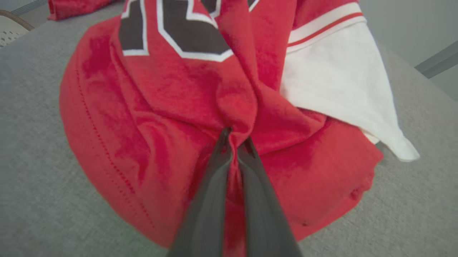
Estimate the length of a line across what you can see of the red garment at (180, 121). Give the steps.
Actual size ≈ 15.3 cm
Edge pixels: (64, 128), (320, 114)
Size in the image = sqrt((320 - 64)^2 + (128 - 114)^2) = 256 px
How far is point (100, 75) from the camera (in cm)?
11.1
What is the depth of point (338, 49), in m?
0.140
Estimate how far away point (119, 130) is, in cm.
10.1
